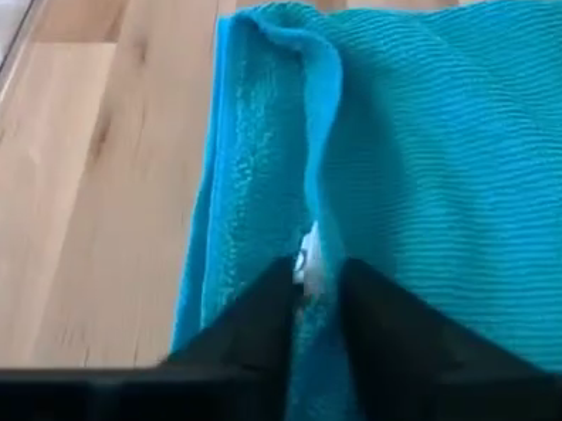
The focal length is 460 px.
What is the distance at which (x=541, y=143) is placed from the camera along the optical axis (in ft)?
0.454

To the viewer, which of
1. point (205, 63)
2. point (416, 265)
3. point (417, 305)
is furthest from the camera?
point (205, 63)

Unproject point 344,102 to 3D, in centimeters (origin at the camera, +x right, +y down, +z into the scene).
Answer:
(2.1, -3.6, 15.1)

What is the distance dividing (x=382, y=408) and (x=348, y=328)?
20mm

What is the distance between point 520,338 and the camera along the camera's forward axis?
119 millimetres

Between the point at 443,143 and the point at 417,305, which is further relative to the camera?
the point at 443,143

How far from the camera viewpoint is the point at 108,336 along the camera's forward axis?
0.129 meters

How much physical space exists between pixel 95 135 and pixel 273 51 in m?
0.068

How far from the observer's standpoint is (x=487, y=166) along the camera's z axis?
0.138 metres

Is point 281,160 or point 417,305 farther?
point 281,160

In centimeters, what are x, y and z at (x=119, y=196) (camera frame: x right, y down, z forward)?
(-5.2, -0.5, 14.8)

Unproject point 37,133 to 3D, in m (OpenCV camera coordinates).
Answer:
(-0.085, -0.027, 0.160)

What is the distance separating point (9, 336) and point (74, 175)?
53 millimetres

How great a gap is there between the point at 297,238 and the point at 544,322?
6.9 cm

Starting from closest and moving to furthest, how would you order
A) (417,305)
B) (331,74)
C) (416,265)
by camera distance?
1. (417,305)
2. (416,265)
3. (331,74)

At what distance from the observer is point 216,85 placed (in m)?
0.158

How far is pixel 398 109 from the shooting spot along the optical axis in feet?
0.492

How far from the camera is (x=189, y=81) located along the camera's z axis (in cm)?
16.8

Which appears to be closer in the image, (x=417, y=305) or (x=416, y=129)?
(x=417, y=305)

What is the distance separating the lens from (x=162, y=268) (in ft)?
0.449

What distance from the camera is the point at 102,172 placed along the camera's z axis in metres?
0.152

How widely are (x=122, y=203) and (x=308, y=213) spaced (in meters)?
0.061

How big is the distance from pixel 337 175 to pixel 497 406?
100mm
